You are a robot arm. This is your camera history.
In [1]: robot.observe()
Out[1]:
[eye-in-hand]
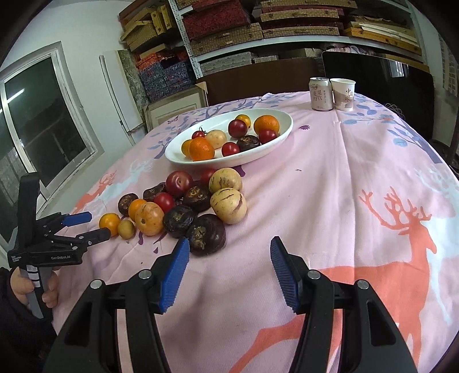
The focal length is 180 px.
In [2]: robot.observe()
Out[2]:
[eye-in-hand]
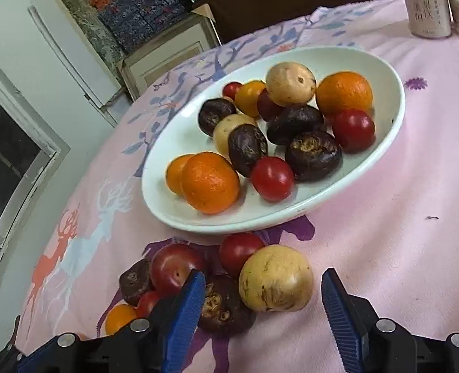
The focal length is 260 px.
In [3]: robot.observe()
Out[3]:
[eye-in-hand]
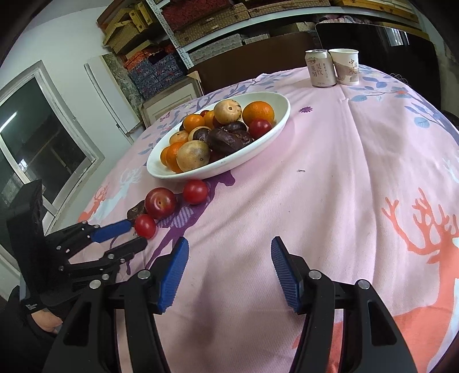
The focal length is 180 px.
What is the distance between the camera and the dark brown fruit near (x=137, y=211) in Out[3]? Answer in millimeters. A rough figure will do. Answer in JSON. {"value_mm": 224}
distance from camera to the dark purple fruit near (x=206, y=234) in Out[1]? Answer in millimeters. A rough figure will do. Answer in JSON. {"value_mm": 171}
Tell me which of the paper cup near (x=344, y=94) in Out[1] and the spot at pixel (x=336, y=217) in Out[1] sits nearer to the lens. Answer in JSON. {"value": "spot at pixel (x=336, y=217) in Out[1]"}
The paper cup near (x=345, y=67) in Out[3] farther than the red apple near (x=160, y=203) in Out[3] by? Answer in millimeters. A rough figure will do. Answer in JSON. {"value_mm": 40}
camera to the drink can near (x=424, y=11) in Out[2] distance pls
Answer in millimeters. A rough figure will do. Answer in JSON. {"value_mm": 215}
